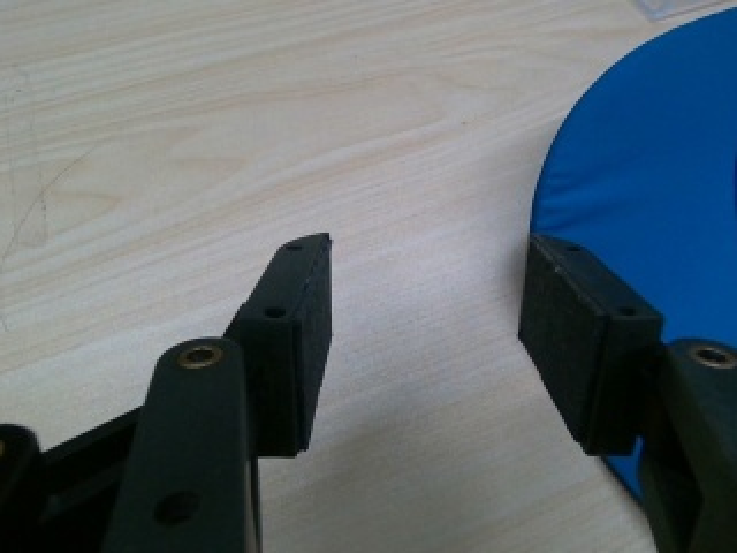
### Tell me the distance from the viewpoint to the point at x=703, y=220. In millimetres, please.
Approx. 137mm

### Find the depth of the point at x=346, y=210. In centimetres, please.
Approx. 16.3cm

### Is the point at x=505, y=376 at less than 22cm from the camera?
Yes

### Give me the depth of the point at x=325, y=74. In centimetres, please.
Approx. 19.4cm

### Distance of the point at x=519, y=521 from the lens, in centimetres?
Approx. 11.8cm

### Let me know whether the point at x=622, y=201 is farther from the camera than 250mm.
No

